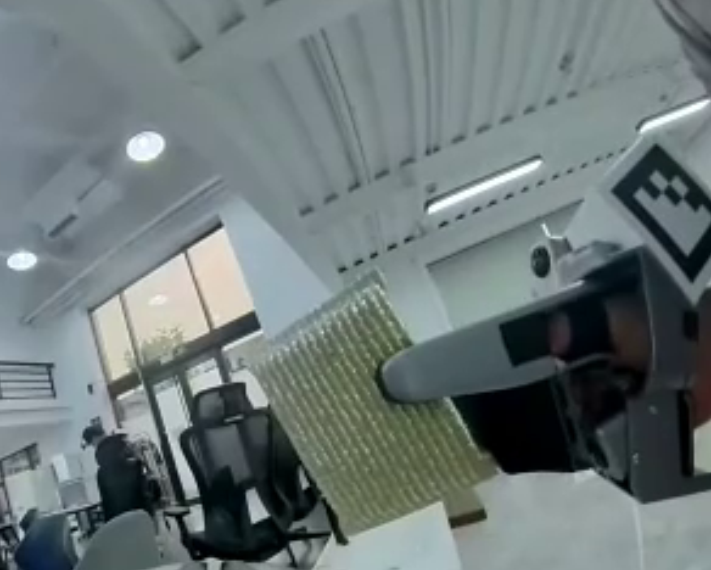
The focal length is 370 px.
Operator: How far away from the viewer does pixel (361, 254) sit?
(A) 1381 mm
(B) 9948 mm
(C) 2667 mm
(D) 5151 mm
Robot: D
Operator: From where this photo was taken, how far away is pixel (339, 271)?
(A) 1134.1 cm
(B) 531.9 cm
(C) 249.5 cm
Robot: B
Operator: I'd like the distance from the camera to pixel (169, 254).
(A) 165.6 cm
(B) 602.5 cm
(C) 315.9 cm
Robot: B
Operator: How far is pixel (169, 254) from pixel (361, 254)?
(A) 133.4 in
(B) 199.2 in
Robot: A
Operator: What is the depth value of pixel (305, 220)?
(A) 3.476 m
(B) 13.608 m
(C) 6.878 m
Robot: A
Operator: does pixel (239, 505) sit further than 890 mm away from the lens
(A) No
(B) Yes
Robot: B
